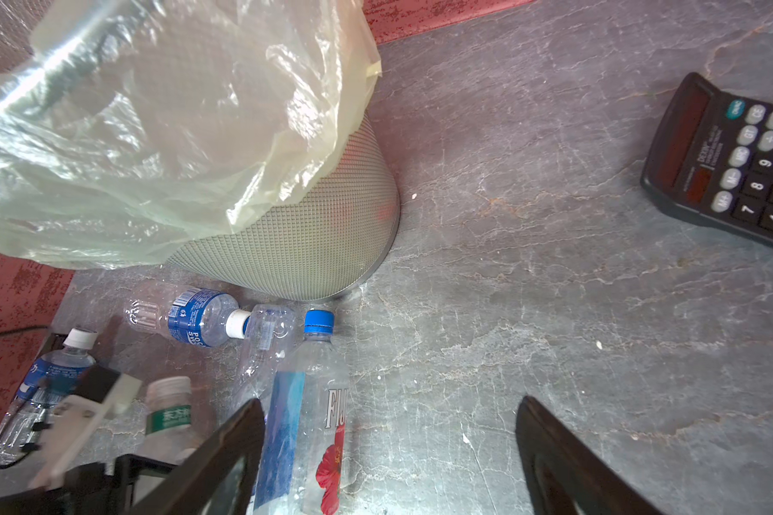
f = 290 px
(1) Does the end effector need a leftward or rightward shift to align with the white-capped bottle at <195, 315>?
Solution: Left.
(2) Ignoring left-right and up-down, how far ahead of the fingers along the approach axis is the white-capped bottle at <195, 315>?
Solution: ~8.1 inches.
(3) Side of the black calculator with respect to the end effector: left or right?
Solution: Right.
(4) How deep is the black calculator relative to the fingertips, in the gripper's pointing direction?
Solution: ~7.1 inches.
